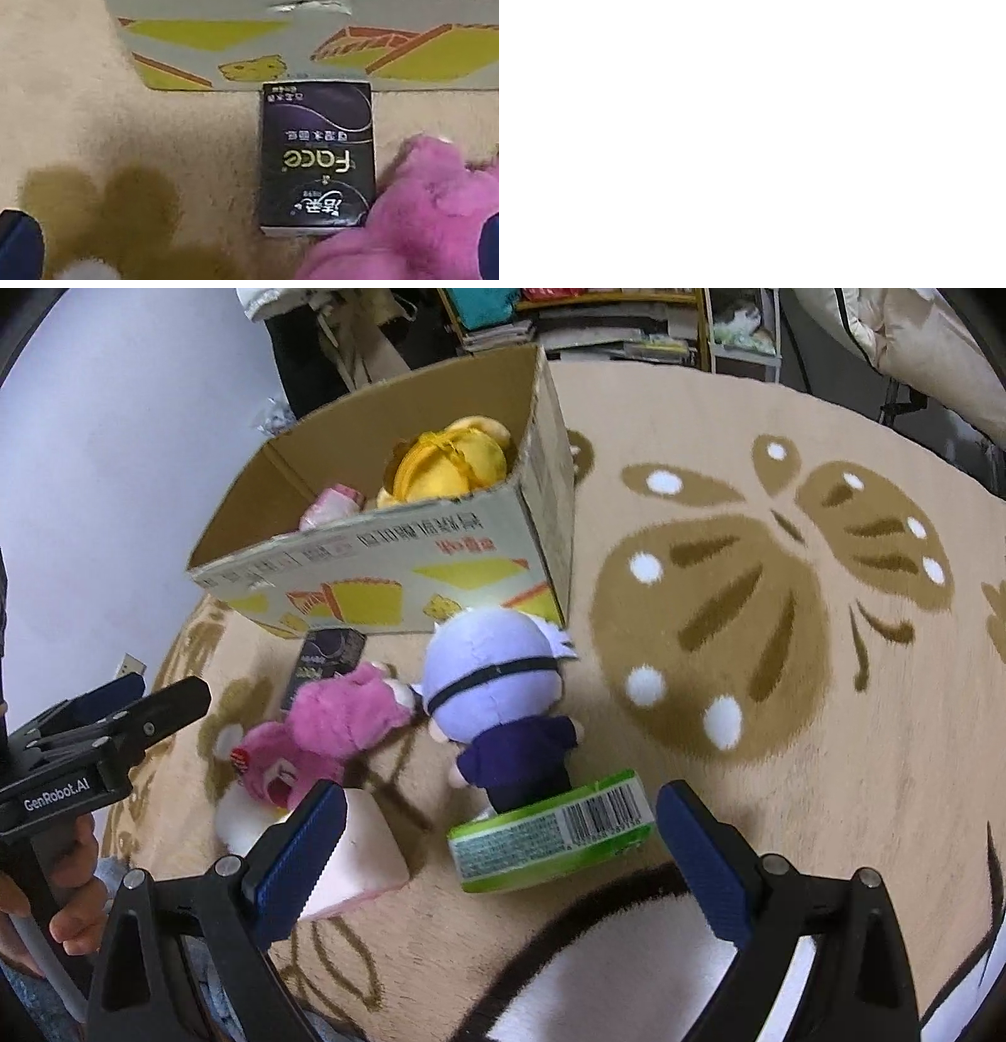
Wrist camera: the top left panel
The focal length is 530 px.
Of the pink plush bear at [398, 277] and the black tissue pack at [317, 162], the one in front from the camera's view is the pink plush bear.
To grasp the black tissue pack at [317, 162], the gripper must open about 48 mm.
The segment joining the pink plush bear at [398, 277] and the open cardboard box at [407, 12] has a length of 88 mm.
